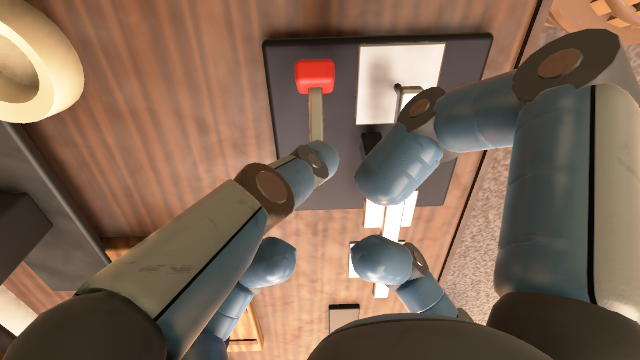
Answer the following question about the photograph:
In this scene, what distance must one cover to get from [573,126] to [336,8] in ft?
0.876

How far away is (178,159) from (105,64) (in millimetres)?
122

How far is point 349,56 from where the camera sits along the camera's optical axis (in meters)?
0.294

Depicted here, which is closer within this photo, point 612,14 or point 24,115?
point 24,115

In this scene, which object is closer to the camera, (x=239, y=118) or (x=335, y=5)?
(x=335, y=5)

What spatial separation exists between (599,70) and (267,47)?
0.268 meters

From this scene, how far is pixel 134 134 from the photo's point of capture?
0.358 metres

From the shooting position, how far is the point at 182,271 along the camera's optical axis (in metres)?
0.062

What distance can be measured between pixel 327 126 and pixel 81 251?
387mm

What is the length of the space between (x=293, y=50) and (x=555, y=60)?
249mm

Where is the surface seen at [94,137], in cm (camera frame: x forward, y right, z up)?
(36.0, -26.3, 5.0)

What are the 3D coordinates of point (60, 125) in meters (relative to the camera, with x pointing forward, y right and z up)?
(0.349, -0.294, 0.062)

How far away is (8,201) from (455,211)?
1.820 feet

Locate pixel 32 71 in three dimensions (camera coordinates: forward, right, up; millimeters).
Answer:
(312, -290, 110)

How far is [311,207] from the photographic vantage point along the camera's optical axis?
0.415 metres

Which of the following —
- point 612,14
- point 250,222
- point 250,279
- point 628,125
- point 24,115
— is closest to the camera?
point 628,125

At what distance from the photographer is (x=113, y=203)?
16.67 inches

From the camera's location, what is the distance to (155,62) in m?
0.309

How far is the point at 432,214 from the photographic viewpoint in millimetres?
449

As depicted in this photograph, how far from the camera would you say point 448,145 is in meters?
0.101

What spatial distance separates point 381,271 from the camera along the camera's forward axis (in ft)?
0.452

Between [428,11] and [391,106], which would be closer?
[391,106]

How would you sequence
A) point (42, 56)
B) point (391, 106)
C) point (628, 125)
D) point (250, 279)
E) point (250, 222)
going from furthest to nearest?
point (42, 56)
point (391, 106)
point (250, 279)
point (250, 222)
point (628, 125)
